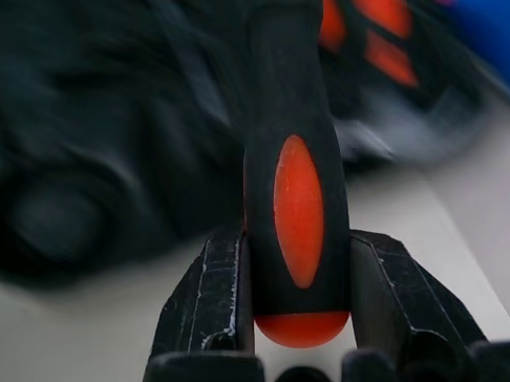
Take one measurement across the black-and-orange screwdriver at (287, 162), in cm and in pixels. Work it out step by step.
Real size ~ 2.4 cm
Edge pixels: (245, 164), (340, 161)
Size in pixels = sqrt((340 - 245)**2 + (164 - 161)**2) = 95 px
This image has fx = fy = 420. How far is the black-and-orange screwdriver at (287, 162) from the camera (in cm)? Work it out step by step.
Depth = focal length * real size / size in pixels = 420 * 2.4 / 95 = 10.6 cm
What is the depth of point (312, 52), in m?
0.115
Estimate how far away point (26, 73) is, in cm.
18.3
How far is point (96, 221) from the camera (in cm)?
16.7
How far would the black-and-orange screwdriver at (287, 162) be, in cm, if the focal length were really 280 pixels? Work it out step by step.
Depth = focal length * real size / size in pixels = 280 * 2.4 / 95 = 7.1 cm
